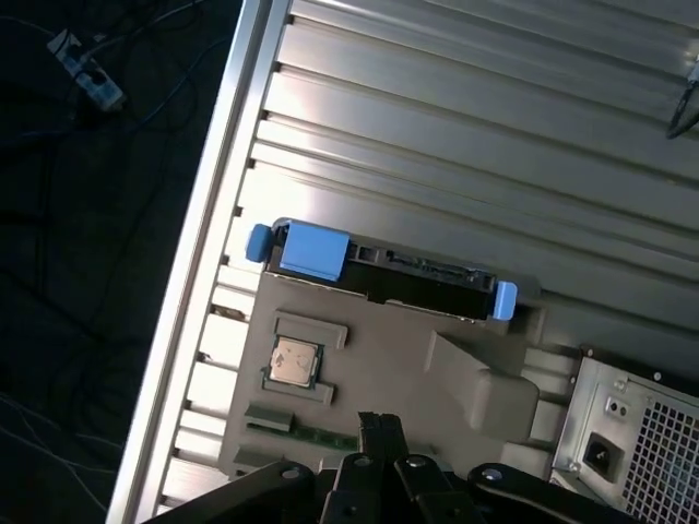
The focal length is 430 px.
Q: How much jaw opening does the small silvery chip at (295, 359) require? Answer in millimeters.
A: Approximately 34 mm
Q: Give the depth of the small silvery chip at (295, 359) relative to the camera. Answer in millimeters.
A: Approximately 330 mm
